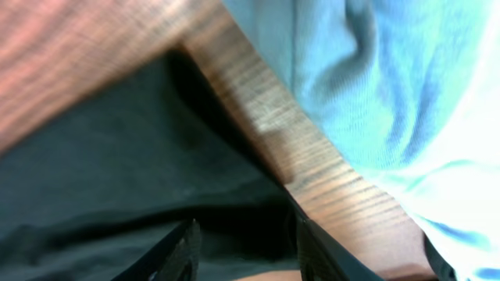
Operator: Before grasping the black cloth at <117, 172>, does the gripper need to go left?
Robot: yes
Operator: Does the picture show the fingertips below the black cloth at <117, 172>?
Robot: yes
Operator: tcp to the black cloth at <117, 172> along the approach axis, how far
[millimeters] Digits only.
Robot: 57
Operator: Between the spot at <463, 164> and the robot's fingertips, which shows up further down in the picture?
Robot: the robot's fingertips
